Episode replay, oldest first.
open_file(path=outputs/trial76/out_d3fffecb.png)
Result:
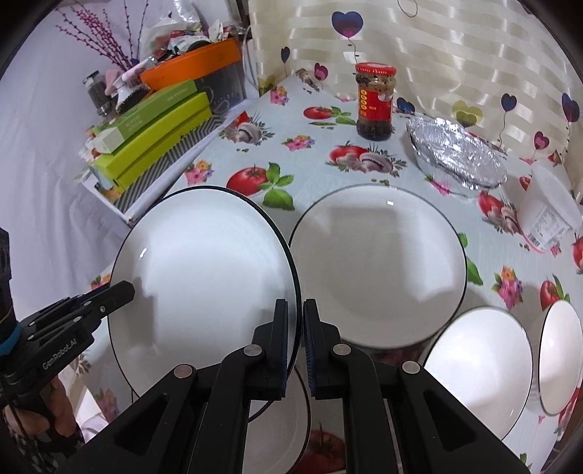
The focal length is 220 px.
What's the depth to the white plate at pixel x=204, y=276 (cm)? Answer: 15.4 centimeters.
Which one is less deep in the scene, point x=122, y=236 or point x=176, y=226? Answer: Point x=176, y=226.
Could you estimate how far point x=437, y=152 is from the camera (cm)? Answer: 29.7 centimeters.
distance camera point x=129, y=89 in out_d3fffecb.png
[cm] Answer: 46.3 centimeters.
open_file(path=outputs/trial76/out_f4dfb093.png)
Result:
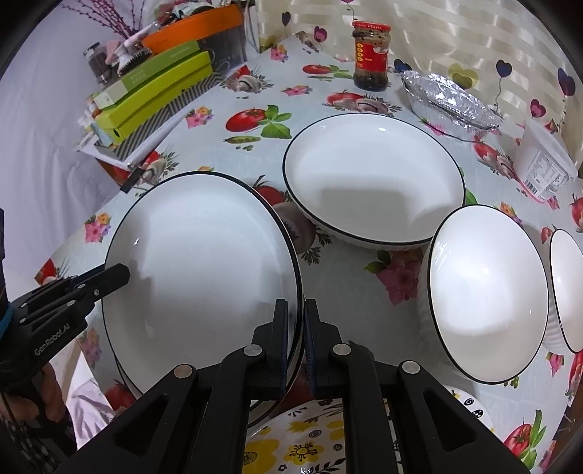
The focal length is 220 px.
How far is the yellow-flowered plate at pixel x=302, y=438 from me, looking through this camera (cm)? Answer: 10.6 centimeters.
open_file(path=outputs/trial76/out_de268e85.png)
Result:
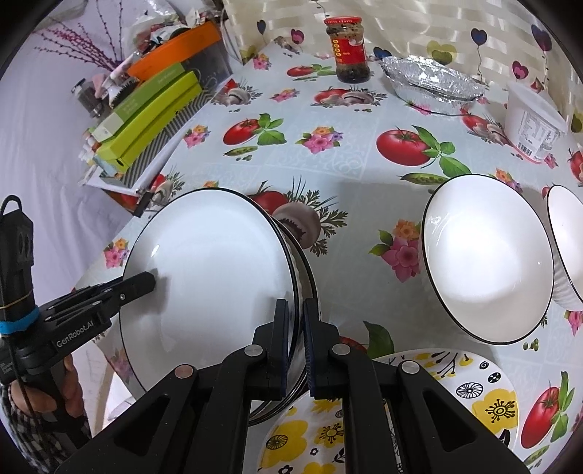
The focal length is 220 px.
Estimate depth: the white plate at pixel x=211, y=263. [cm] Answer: 16.2 centimeters.
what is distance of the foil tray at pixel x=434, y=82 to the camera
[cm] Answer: 17.9 centimeters.
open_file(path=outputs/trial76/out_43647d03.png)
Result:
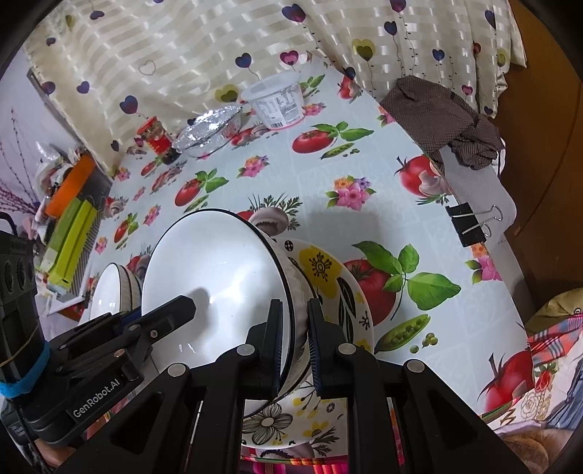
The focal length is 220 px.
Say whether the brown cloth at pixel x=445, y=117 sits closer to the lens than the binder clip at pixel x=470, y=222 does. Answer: Nope.
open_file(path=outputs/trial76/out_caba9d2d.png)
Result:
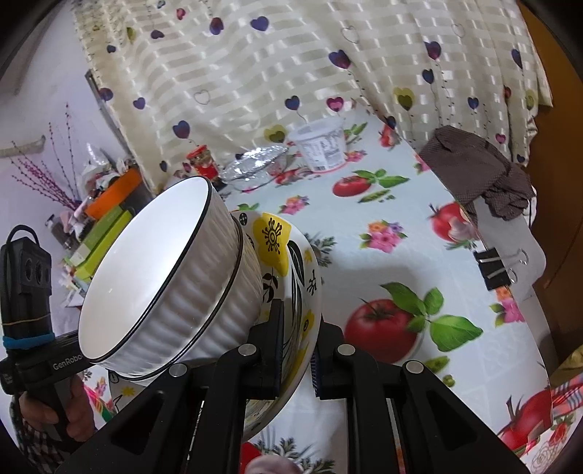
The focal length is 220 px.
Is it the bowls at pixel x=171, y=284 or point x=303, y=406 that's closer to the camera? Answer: The bowls at pixel x=171, y=284.
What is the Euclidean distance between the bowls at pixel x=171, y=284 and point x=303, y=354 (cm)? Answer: 5.6 centimeters.
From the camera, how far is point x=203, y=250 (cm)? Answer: 7.9 centimeters.
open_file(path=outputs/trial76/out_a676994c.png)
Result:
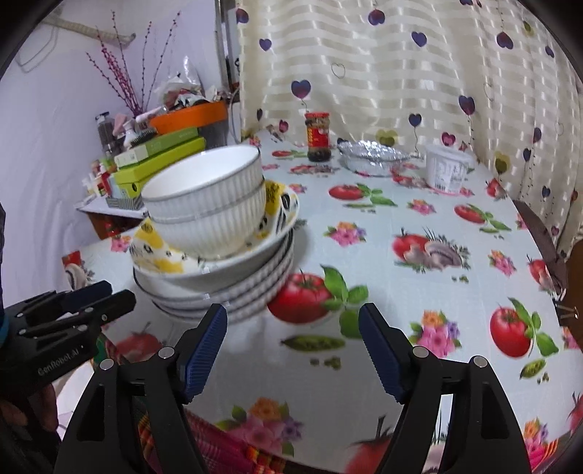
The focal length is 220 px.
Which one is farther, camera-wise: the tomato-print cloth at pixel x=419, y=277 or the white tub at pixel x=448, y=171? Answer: The white tub.
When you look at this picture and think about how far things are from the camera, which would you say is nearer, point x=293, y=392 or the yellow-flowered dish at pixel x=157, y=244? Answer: Point x=293, y=392.
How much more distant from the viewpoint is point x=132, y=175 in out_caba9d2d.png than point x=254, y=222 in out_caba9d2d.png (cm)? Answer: 53.2 centimeters.
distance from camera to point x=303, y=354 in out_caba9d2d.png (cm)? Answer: 8.2 centimeters.
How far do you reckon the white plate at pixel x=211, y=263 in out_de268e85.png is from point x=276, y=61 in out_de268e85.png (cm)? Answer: 52.7 centimeters.
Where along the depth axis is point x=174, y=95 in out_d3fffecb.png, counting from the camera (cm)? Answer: 34.5 centimeters.
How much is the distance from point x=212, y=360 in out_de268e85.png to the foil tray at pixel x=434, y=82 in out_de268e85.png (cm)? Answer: 37.9 centimeters.
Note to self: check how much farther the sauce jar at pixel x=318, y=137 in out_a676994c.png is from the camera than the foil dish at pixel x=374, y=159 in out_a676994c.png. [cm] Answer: 10.9 centimeters.
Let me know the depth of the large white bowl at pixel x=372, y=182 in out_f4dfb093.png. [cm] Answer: 21.0 centimeters.
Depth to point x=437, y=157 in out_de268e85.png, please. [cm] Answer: 20.3 centimeters.
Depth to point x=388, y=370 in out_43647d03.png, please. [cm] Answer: 6.7 centimeters.
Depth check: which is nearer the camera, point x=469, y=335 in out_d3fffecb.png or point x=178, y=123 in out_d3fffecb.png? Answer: Point x=469, y=335 in out_d3fffecb.png.
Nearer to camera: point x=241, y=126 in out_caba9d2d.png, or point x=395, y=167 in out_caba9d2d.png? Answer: Point x=395, y=167 in out_caba9d2d.png.
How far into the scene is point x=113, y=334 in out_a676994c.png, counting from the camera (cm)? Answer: 19.0 centimeters.
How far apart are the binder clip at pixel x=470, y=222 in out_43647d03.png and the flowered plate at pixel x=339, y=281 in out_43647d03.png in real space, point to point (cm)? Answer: 16.2 centimeters.
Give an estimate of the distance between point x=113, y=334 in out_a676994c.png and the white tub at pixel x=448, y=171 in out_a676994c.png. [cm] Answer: 60.6 centimeters.
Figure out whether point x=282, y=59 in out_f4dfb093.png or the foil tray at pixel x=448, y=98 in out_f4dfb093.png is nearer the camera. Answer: The foil tray at pixel x=448, y=98 in out_f4dfb093.png.
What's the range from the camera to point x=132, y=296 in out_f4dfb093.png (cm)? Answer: 15.2 centimeters.
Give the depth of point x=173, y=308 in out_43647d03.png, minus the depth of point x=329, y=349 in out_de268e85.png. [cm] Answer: 5.2 centimeters.
